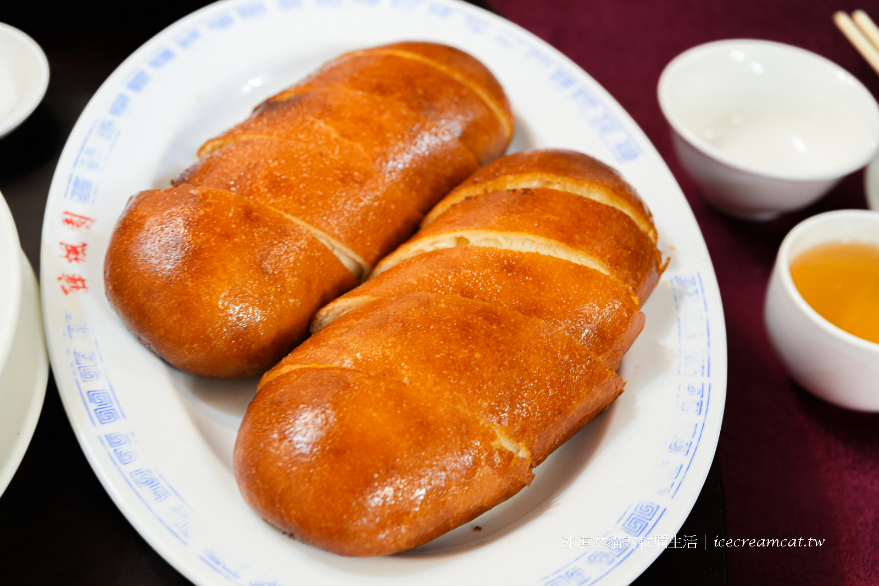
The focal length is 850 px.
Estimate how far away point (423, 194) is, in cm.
44.5
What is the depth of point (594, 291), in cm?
38.4
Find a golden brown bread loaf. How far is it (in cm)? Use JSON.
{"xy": [452, 362], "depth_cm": 34.9}
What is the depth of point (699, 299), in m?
0.437
